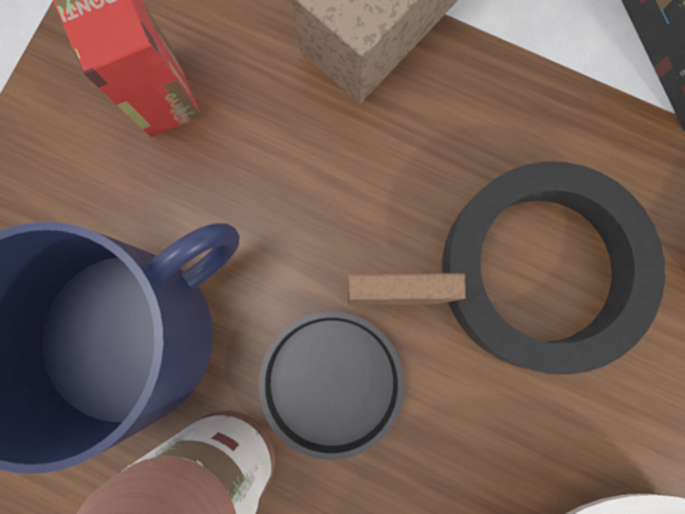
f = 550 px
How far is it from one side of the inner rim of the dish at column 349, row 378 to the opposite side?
2.6 in
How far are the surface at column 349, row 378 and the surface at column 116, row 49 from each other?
7.4 in
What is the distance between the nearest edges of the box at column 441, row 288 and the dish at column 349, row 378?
0.2 in
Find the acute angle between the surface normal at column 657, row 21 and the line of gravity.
90 deg
